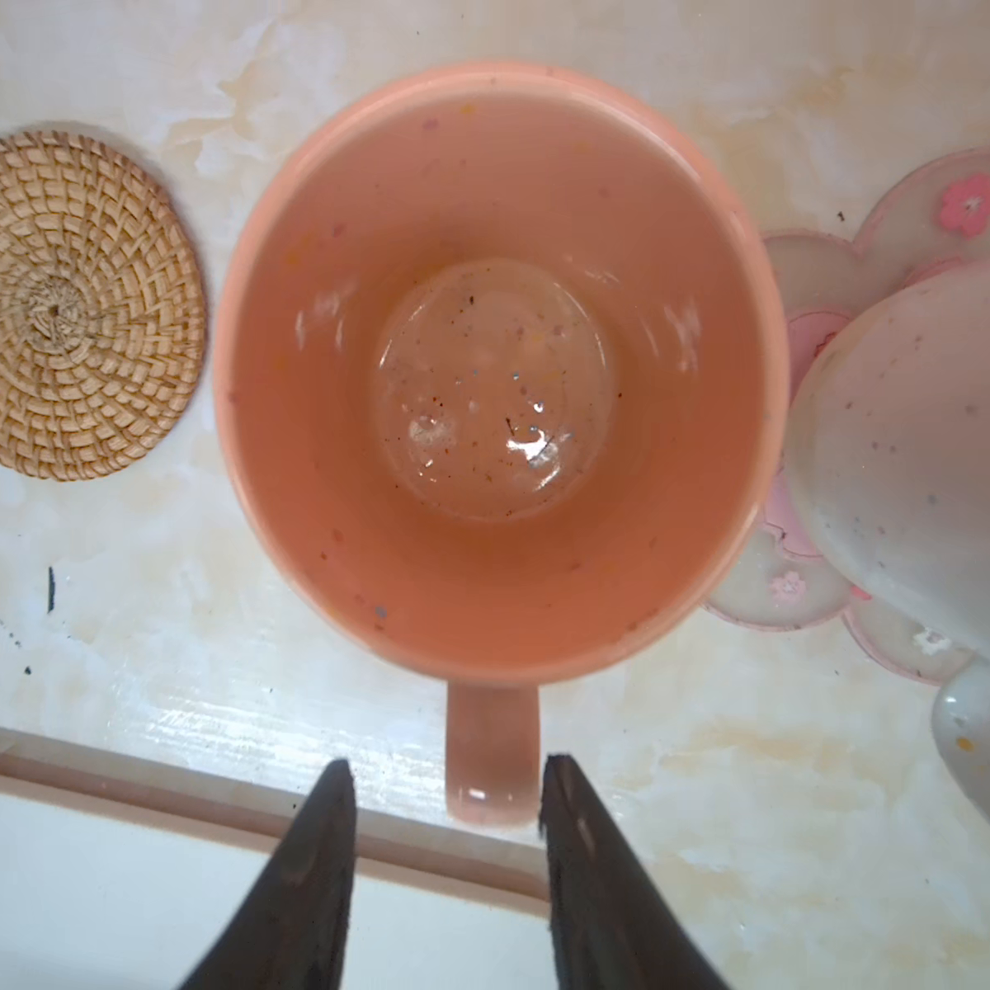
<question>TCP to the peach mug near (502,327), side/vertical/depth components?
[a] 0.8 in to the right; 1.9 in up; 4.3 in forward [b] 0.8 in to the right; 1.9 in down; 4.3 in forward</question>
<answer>a</answer>
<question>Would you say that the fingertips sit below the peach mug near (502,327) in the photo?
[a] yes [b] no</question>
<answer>a</answer>
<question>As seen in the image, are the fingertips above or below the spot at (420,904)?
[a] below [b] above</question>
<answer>b</answer>
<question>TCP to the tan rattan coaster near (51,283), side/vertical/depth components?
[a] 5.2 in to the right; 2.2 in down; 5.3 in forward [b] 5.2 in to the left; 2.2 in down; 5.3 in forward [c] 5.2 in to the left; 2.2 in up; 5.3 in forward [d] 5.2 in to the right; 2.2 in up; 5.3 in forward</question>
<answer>c</answer>
